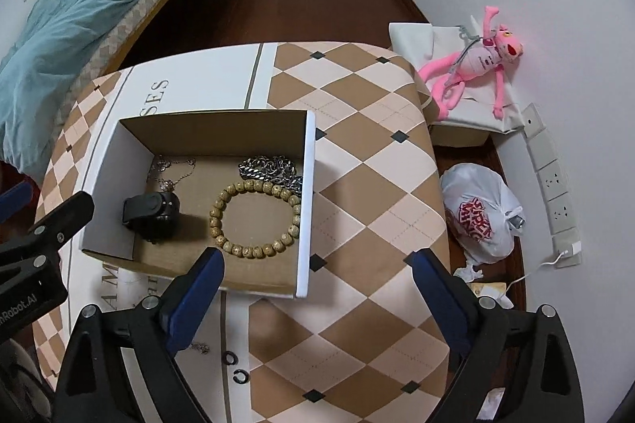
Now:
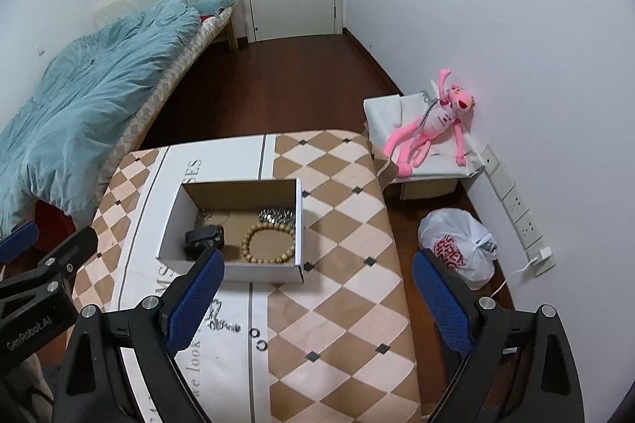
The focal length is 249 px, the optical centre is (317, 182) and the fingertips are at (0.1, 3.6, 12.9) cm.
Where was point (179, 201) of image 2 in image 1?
[115, 147]
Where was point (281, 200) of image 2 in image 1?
[279, 143]
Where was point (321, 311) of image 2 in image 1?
[331, 336]
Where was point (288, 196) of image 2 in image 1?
[292, 137]
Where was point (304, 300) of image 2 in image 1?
[306, 317]
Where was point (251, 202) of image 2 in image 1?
[232, 145]
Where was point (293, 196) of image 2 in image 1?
[301, 138]
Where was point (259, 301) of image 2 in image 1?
[236, 314]
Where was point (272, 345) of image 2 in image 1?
[256, 377]
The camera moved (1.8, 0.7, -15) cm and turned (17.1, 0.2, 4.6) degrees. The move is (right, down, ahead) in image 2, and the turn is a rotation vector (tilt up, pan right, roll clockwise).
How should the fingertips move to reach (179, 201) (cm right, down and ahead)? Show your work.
Same point in image 1: (115, 147)
Lens distortion: too large to triangulate
Estimated depth ~ 31.1 cm
Right of the camera ~ -19.5 cm
Down from the camera ~ 2.8 cm
From the fingertips = (right, down, depth) - fingertips = (-19.5, 2.8, 31.1) - (0.1, 3.6, 12.9) = (-19.6, -0.8, 18.2) cm
Would closing now pinch that exact spot? no
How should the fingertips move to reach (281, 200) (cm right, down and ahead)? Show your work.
Same point in image 1: (279, 143)
Lens distortion: small
With the camera's turn undone = (279, 143) rotated by (-17.1, -0.2, -4.6) degrees = (278, 221)
Shift in y = 221 - 200 = 21 px
Pixels from centre = 221 - 182 = 39 px
Depth = (focal length * move down - pixels from centre * move ahead) / shift = (249 * 0.7 - 39 * (-15)) / 21 = (174.3 - (-585)) / 21 = 759.3 / 21 = 36.2 cm
Right of the camera ~ -5.4 cm
Down from the camera ~ 2.7 cm
From the fingertips = (right, down, depth) - fingertips = (-5.4, 2.7, 36.2) - (0.1, 3.6, 12.9) = (-5.5, -0.9, 23.3) cm
Would closing now pinch that exact spot? no
